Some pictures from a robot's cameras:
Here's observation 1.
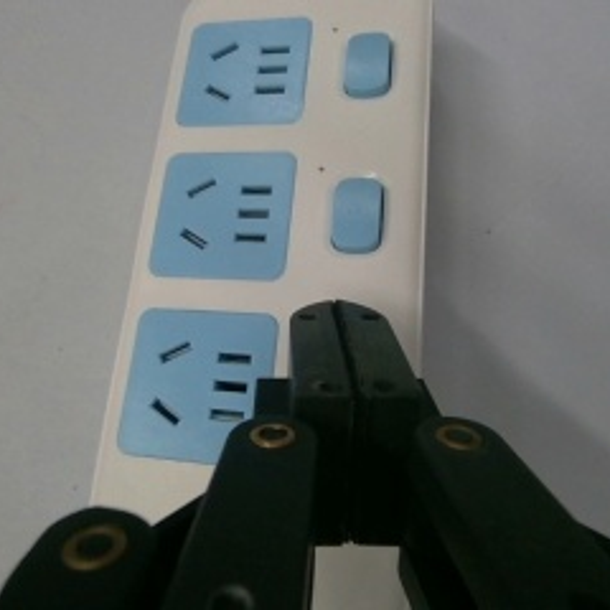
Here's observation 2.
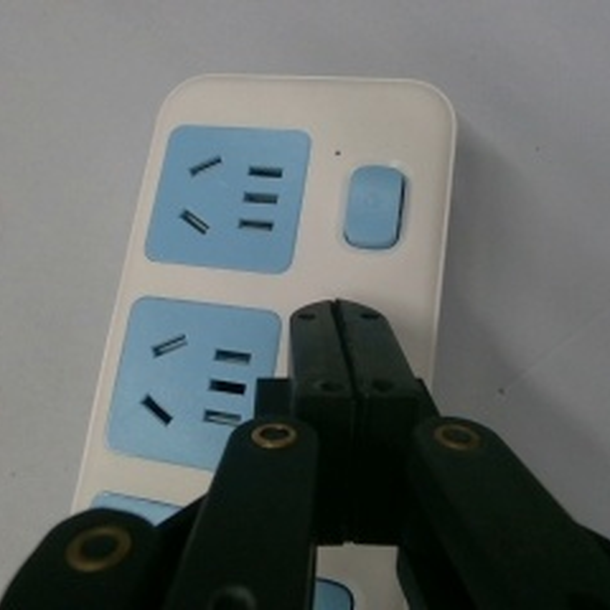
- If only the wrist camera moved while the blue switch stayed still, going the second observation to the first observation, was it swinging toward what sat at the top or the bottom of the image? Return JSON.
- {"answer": "the bottom"}
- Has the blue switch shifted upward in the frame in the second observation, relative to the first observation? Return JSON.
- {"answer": "no"}
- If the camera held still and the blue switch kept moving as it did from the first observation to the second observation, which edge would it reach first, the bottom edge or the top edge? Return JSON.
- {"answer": "the bottom edge"}
